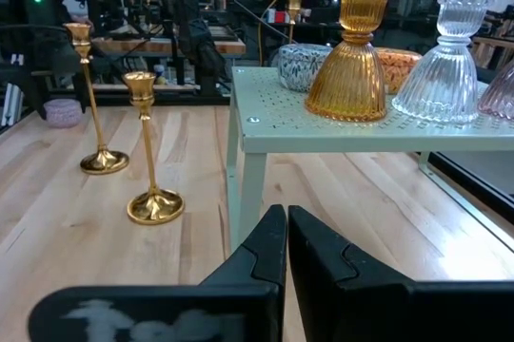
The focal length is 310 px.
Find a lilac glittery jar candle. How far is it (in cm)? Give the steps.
Pixel: (65, 113)
Opposite edges: (62, 99), (62, 127)
Size in pixels = 127 - 99 = 28 px
True size ≈ 5.3 cm
Depth = focal length × true size / size in pixels = 310 × 5.3 / 28 = 58.7 cm
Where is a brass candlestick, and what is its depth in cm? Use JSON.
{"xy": [103, 162], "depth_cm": 44.5}
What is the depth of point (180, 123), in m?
0.616
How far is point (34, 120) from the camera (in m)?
0.594
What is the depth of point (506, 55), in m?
2.999
